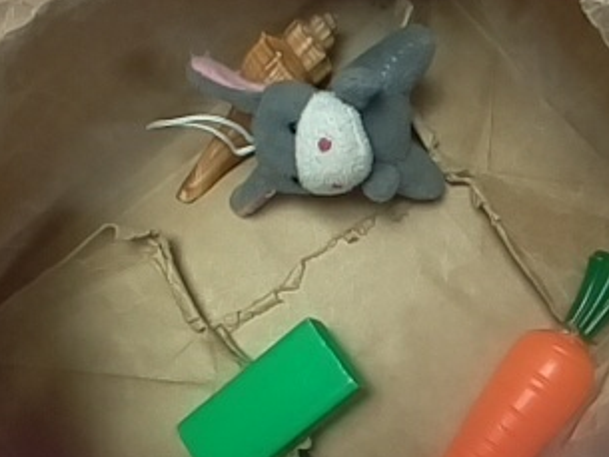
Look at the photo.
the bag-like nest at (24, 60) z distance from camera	19.2 centimetres
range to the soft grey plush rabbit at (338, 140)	20.7 centimetres
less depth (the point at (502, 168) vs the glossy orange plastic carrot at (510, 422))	the glossy orange plastic carrot at (510, 422)
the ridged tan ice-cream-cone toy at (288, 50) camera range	24.2 centimetres
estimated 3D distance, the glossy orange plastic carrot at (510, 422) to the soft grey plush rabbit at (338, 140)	10.9 centimetres
